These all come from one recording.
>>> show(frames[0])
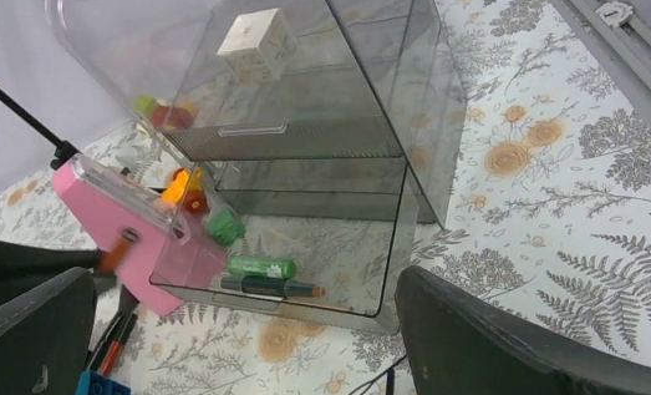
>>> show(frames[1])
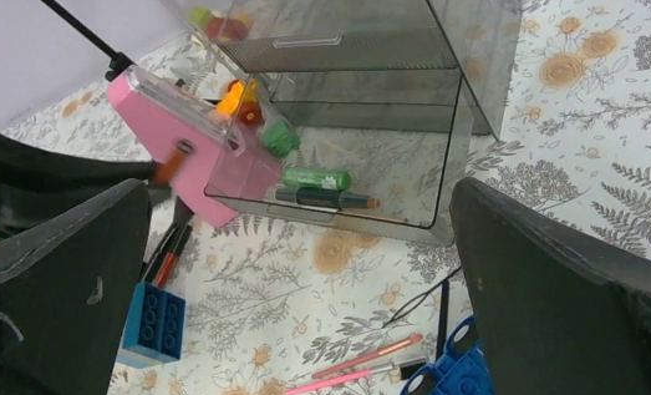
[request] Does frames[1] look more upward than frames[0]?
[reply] No
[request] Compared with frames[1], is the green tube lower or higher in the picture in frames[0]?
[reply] Lower
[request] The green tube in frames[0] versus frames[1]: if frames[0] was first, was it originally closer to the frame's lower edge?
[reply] Yes
